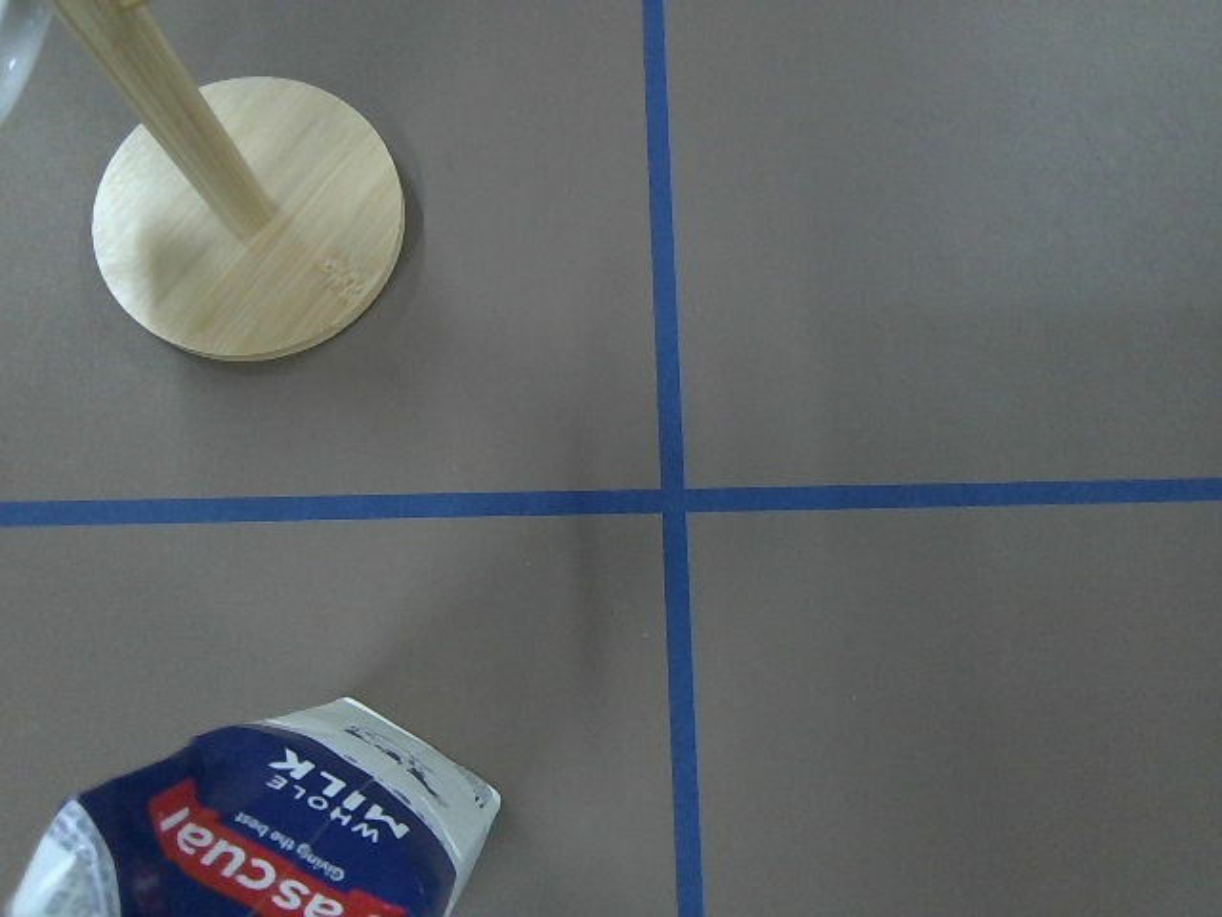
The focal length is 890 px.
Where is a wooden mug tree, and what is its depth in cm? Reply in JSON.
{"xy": [249, 211], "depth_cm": 36.1}
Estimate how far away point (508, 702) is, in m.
0.353
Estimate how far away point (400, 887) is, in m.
0.200
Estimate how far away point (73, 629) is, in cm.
35.2
